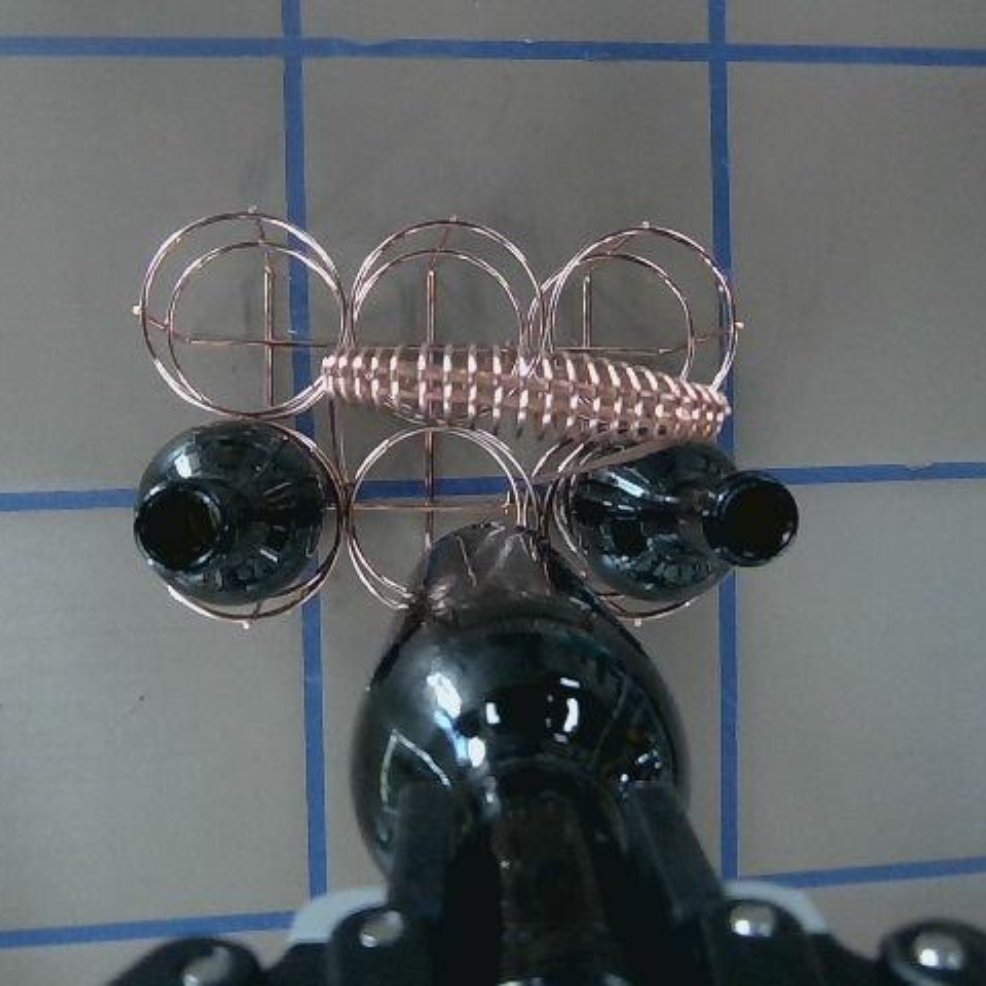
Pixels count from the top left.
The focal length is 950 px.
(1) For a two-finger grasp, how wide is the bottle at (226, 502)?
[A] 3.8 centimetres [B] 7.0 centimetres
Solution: B
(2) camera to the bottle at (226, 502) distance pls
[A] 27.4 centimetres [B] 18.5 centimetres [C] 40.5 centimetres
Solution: A
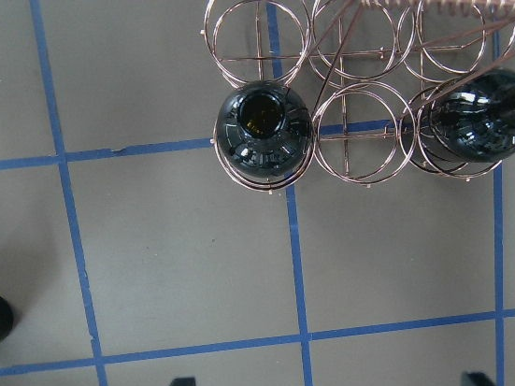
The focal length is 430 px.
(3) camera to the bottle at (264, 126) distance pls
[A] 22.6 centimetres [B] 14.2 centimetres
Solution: A
